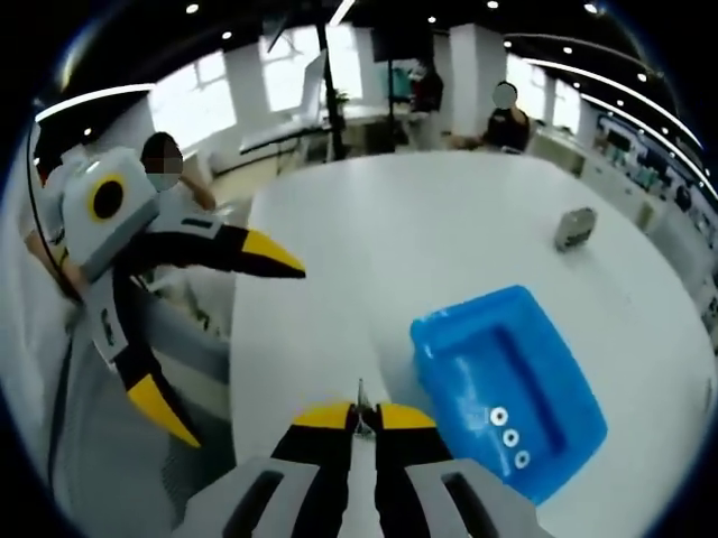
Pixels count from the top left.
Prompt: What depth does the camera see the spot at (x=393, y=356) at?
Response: 8.4 in

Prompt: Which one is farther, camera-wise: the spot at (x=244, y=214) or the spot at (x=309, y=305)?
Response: the spot at (x=244, y=214)

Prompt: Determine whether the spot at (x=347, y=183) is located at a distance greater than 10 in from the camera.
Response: yes

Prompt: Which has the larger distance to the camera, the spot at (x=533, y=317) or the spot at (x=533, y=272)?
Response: the spot at (x=533, y=272)

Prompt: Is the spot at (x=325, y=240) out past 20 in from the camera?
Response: no

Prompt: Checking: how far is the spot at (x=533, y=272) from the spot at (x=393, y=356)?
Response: 9.1 in

